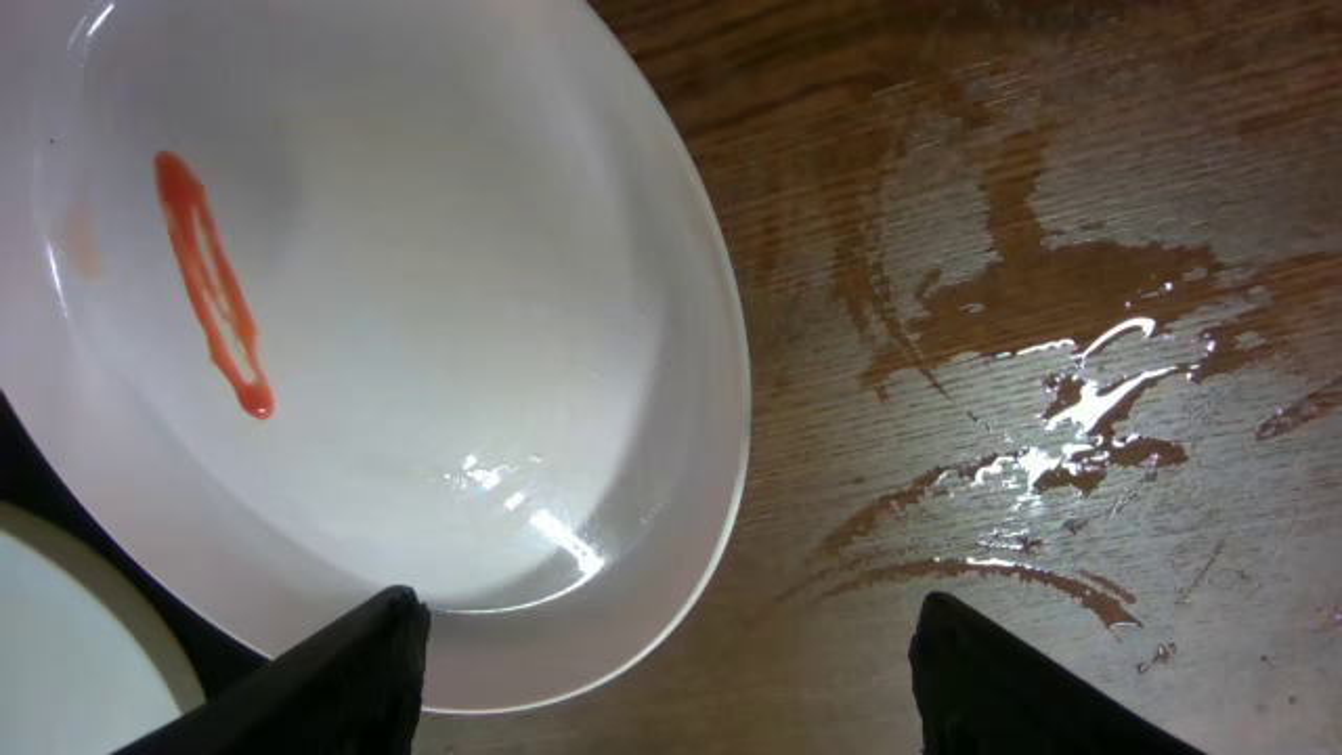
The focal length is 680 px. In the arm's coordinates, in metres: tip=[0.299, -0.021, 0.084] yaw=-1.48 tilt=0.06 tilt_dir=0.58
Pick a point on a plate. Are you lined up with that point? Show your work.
Plate: pixel (374, 374)
Going straight down, the gripper lands at: (676, 377)
Gap right in the image ≈ -0.076 m
Gap up in the image ≈ 0.004 m
Image right, in the arm's axes = (cos(yaw), sin(yaw)) = (cos(-1.48), sin(-1.48)) = (0.091, -0.996)
Image up, in the arm's axes = (-sin(yaw), cos(yaw)) = (0.996, 0.091)
Move = gap right · image right + gap up · image up = -0.076 · (0.091, -0.996) + 0.004 · (0.996, 0.091) = (-0.003, 0.076) m
Goal = tip + move = (0.299, -0.021) + (-0.003, 0.076) = (0.296, 0.055) m
Distance to move = √((-0.003)² + 0.076²) = 0.076 m
Lined up (within 0.02 m)? 0.076 ≥ 0.02, so no
